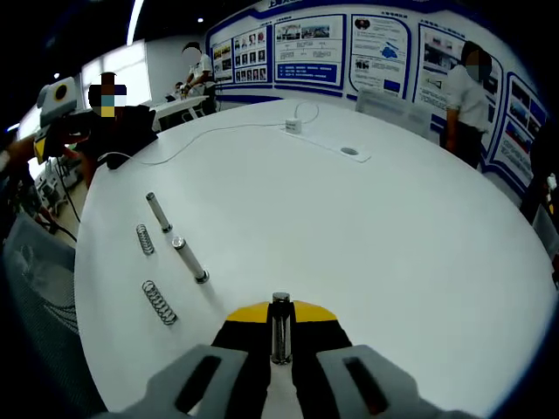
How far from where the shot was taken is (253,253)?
0.191 metres

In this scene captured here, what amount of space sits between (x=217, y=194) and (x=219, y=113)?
657 mm

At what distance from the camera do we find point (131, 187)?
29.9 cm

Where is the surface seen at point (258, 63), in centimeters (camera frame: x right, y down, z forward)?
(-38.7, -252.3, 225.1)

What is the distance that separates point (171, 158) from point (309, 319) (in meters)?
0.458

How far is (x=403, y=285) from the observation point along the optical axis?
6.11 inches

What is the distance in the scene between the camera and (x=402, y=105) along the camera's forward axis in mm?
652

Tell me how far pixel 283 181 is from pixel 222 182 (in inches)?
3.99

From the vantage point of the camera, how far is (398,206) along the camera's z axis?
0.248 m

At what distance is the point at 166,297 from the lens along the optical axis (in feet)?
0.481

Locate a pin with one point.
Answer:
[279,326]

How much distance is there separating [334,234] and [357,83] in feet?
7.087

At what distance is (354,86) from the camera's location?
1.603m

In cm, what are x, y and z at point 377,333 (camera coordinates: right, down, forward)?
(8.4, 10.5, 12.3)

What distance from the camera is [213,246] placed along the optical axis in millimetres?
196

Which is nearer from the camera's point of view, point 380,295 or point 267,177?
point 380,295

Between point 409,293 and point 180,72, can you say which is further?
point 180,72

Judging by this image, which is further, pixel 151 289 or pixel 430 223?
pixel 430 223
